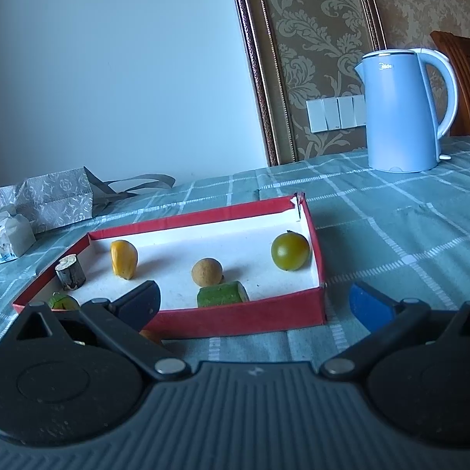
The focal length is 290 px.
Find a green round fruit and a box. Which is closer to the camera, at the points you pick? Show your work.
Green round fruit: at (289, 248), depth ≈ 25.5 cm
Box: at (238, 234), depth ≈ 35.7 cm
Depths: 25.5 < 35.7
Closer to the camera: green round fruit
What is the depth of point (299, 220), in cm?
35.7
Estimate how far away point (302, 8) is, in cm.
64.1
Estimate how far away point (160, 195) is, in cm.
64.0
